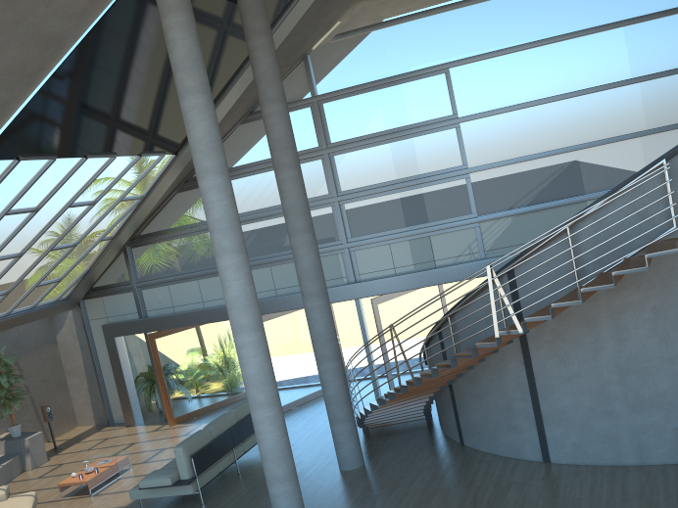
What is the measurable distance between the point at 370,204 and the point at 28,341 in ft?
27.5

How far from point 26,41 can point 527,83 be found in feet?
28.4

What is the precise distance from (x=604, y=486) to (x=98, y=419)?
13.0 metres

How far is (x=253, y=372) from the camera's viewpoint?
397 inches

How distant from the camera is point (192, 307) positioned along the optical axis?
17700 millimetres

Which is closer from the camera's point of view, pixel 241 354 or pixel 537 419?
pixel 241 354

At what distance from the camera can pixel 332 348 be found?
12.3 meters

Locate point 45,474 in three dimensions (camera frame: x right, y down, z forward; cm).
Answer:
(-545, 410, 1600)

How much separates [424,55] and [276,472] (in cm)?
835

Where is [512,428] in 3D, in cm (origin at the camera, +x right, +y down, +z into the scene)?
(228, 229, 1128)

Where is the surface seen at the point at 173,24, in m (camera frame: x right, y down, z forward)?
(-1.84, -2.55, 9.85)

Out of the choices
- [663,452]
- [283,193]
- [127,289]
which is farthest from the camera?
[127,289]

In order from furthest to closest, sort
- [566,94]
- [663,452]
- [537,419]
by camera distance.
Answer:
1. [566,94]
2. [537,419]
3. [663,452]

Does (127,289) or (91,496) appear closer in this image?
(91,496)

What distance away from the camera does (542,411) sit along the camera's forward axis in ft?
35.6

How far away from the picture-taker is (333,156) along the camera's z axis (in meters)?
16.1

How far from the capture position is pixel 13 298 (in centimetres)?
1614

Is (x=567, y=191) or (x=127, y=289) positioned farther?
(x=127, y=289)

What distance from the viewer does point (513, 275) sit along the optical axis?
10.8m

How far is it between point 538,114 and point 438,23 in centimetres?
234

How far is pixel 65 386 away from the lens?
19722 mm

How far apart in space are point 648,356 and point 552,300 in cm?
128

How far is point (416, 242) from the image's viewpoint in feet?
51.9
